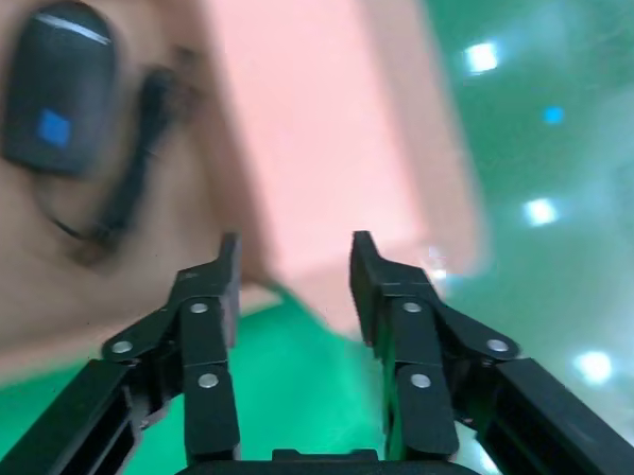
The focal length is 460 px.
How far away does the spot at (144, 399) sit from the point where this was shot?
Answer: 10.0 cm.
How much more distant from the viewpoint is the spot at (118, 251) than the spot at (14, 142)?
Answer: 3.6 cm.
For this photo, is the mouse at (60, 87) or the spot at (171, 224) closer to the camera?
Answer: The mouse at (60, 87).
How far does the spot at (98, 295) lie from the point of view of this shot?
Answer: 25.4 cm.
